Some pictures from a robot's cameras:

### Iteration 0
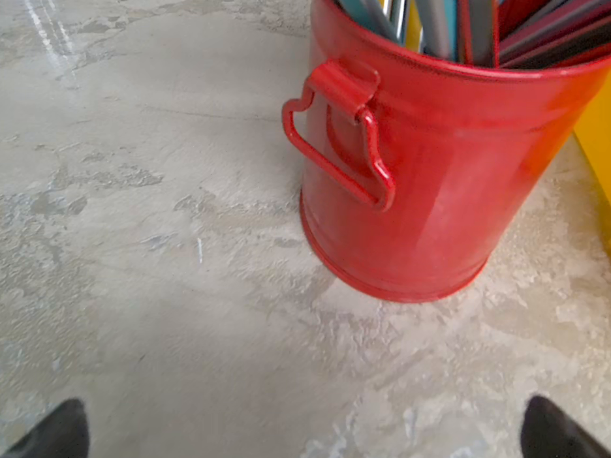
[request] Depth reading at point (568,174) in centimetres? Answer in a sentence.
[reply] The estimated depth of point (568,174) from the camera is 22.3 cm.

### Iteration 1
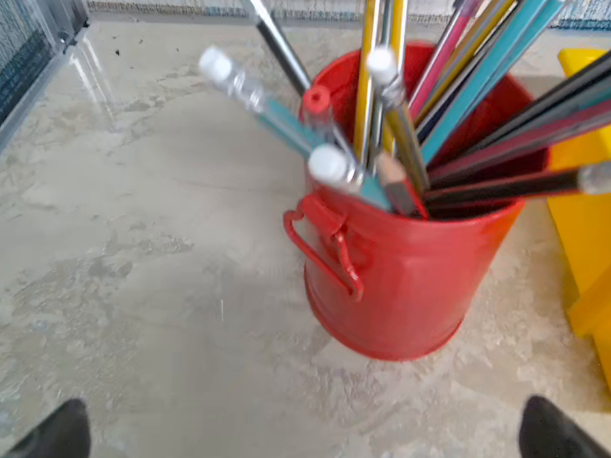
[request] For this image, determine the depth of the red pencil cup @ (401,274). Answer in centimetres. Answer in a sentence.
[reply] The red pencil cup @ (401,274) has a depth from the camera of 16.6 cm.
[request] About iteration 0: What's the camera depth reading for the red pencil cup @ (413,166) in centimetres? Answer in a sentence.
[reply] The red pencil cup @ (413,166) sits 12.2 cm from the camera.
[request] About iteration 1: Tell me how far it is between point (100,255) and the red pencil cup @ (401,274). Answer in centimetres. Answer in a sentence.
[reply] The real-world distance between point (100,255) and the red pencil cup @ (401,274) is approximately 18.9 cm.

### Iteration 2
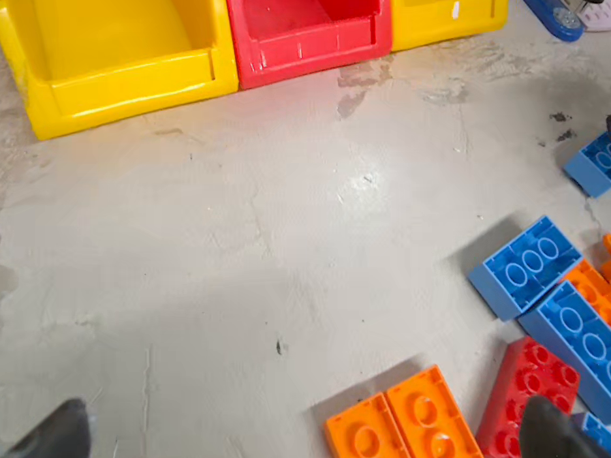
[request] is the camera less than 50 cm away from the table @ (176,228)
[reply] Yes.
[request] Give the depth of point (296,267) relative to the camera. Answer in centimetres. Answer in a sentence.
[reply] Point (296,267) sits 26.2 cm from the camera.
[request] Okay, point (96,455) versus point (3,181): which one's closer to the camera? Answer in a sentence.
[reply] Comparing how far point (96,455) and point (3,181) are from the camera, the nearer is point (96,455).
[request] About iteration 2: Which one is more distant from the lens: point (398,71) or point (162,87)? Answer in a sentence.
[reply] Of point (398,71) and point (162,87), the camera is farther from point (398,71).
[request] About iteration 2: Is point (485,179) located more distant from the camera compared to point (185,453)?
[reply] Yes.
